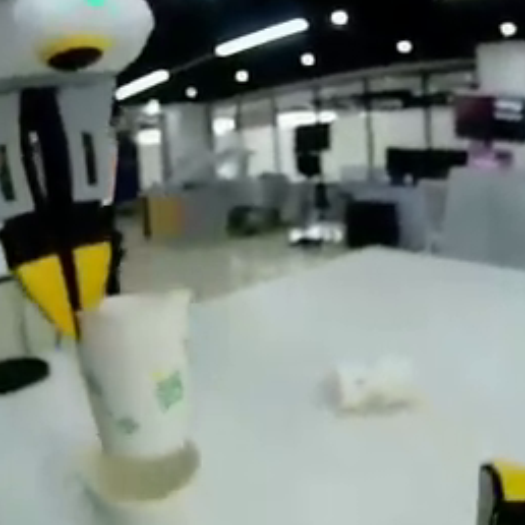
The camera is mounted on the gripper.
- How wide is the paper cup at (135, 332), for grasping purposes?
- It measures about 5.4 cm.
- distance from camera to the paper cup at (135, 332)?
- The depth is 20.0 cm.
